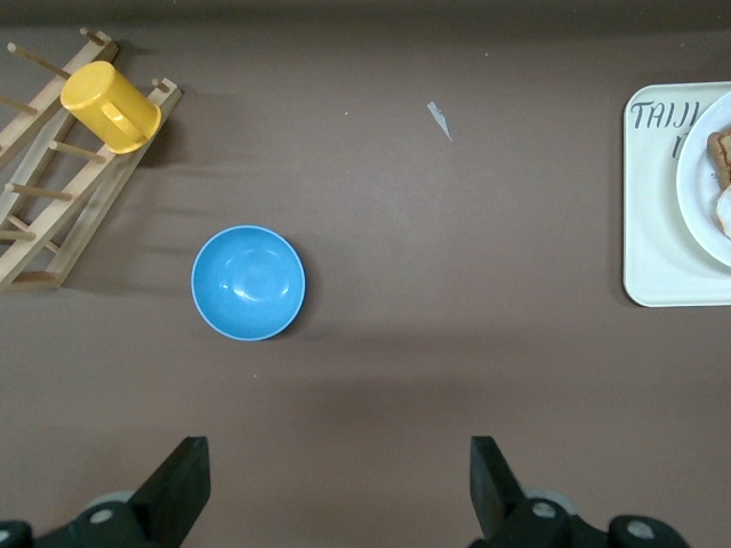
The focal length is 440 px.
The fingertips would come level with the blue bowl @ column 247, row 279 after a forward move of 395 millimeters.
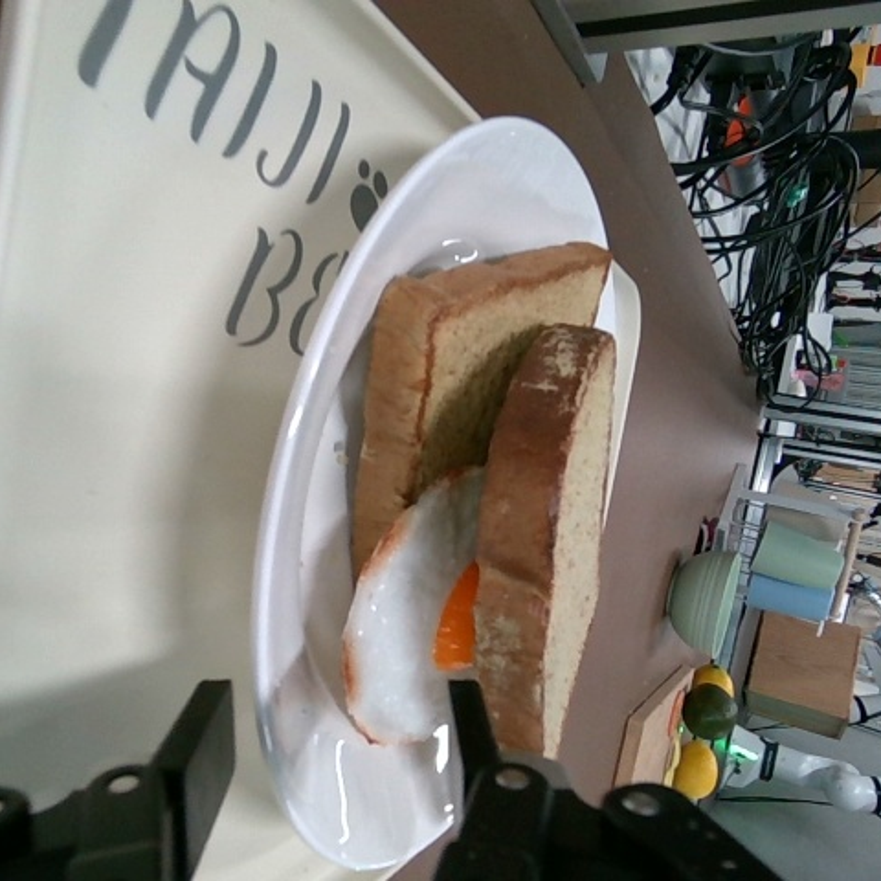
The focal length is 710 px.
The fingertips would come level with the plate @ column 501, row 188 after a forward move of 54 millimeters.
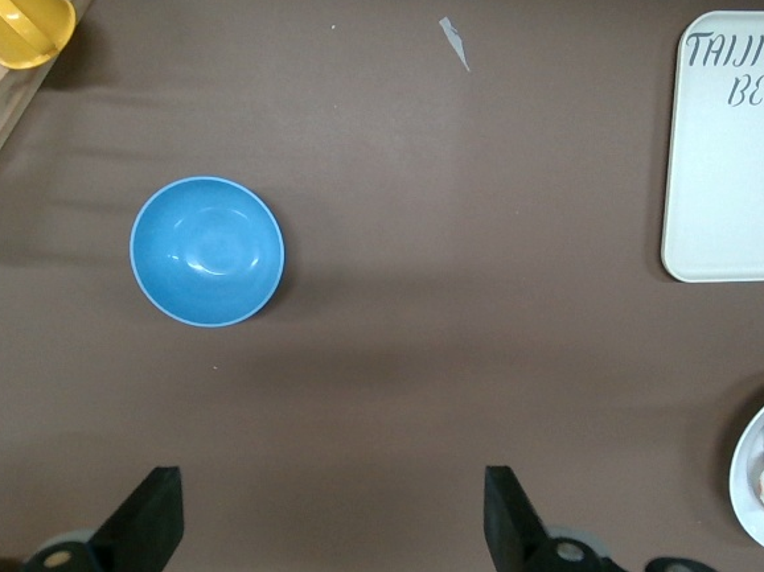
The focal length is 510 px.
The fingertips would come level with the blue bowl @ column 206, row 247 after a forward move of 336 millimeters.
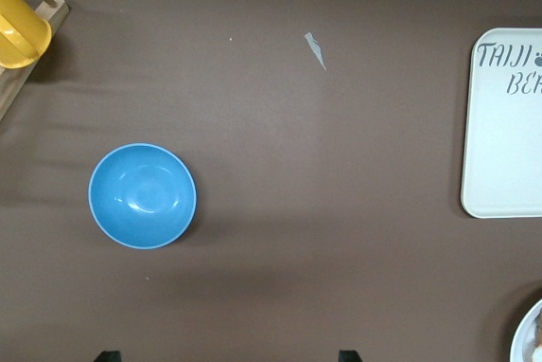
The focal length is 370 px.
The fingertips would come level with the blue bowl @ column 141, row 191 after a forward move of 345 millimeters.
